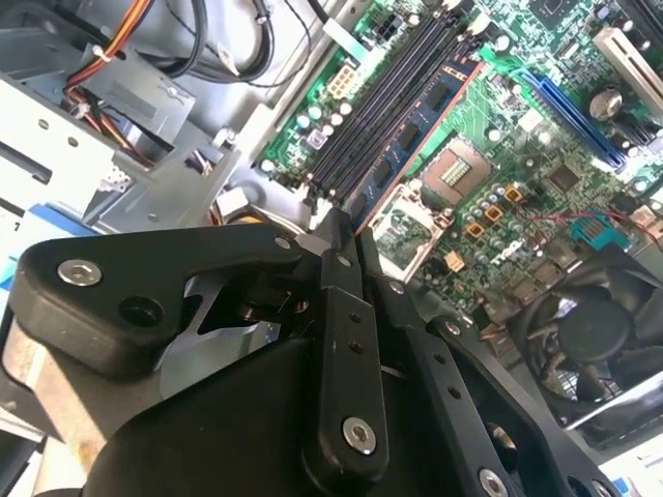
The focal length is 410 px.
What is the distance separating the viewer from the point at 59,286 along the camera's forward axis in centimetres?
6.5

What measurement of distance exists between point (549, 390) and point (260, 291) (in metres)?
0.218

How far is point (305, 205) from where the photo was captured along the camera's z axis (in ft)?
1.048

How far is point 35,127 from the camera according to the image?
137mm

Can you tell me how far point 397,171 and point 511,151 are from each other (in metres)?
0.180

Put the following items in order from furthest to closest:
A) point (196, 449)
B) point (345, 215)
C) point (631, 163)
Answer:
point (631, 163) > point (345, 215) > point (196, 449)

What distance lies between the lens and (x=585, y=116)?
0.273 metres

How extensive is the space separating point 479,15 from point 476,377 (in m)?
0.221

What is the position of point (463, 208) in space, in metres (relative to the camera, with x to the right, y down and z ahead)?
(0.101, -0.030, 0.311)

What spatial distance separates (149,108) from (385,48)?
14.6 cm

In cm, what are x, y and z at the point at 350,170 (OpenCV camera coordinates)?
(1.4, -5.5, 29.0)

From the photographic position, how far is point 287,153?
0.950ft

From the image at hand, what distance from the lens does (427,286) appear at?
34.7 cm

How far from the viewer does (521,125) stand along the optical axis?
0.279m

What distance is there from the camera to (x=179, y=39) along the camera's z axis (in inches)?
10.39

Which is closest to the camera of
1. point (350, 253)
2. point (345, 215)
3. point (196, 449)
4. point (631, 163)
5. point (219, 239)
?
point (196, 449)

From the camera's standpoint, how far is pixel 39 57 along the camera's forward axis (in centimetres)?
22.1

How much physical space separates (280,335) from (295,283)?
0.015 meters

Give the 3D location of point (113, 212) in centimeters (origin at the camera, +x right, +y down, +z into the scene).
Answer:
(-9.0, -1.5, 16.9)

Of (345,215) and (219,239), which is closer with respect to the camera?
(219,239)

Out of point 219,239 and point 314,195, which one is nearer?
point 219,239

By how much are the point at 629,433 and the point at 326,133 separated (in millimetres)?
246
